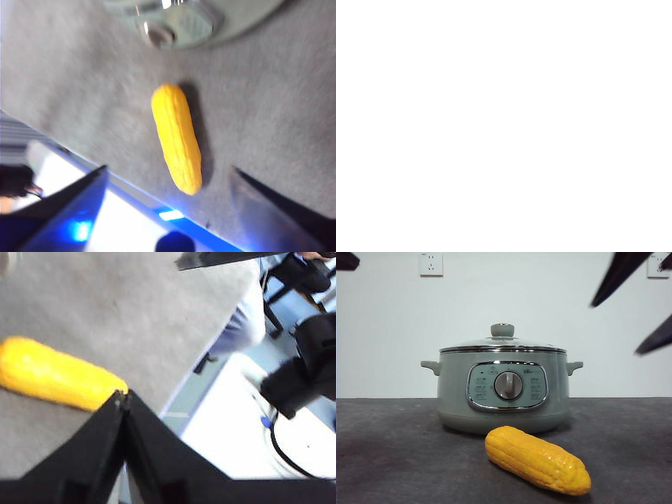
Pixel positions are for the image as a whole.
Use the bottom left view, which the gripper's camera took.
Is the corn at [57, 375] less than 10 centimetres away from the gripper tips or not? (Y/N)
N.
